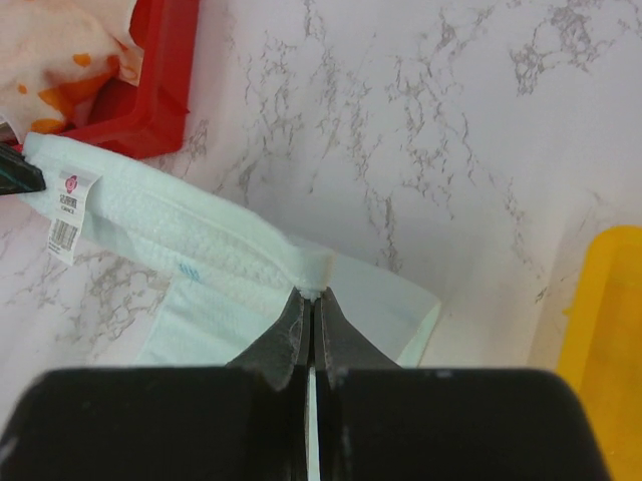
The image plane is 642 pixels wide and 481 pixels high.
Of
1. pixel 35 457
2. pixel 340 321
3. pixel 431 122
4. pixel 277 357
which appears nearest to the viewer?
pixel 35 457

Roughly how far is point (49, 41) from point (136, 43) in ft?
0.304

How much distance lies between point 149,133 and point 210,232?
10.53 inches

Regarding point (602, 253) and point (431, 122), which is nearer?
point (602, 253)

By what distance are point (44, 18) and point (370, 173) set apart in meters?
0.408

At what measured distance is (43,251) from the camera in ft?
1.476

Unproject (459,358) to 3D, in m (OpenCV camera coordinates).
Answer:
(0.102, 0.085, 0.282)

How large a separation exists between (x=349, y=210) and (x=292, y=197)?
0.058 m

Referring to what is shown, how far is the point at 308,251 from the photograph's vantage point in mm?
131

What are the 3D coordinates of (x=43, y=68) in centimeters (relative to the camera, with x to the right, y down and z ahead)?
(-29.4, -18.4, 41.3)

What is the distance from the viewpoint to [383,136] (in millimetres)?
356

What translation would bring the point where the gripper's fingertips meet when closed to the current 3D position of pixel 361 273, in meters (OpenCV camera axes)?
(0.037, 0.005, 0.173)

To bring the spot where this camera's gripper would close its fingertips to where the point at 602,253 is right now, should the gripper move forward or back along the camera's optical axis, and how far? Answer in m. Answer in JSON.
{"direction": "forward", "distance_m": 0.071}

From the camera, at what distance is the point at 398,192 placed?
0.335m

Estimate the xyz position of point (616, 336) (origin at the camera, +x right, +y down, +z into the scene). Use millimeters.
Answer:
(194, 62, 253)

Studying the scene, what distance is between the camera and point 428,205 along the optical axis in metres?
0.323

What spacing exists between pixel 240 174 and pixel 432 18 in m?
0.242

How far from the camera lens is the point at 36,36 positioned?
0.429 metres

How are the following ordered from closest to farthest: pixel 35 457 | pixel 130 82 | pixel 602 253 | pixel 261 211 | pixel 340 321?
1. pixel 35 457
2. pixel 340 321
3. pixel 602 253
4. pixel 261 211
5. pixel 130 82

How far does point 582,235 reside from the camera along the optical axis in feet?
0.921

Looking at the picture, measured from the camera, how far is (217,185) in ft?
1.306

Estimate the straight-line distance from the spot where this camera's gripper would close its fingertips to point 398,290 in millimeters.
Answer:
173

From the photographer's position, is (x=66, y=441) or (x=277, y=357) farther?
(x=277, y=357)

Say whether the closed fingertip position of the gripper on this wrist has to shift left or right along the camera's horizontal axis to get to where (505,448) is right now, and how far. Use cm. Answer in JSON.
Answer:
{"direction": "right", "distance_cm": 1.6}

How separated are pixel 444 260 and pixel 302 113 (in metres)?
0.202

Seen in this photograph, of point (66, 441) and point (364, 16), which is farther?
point (364, 16)

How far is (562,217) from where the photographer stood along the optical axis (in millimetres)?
289
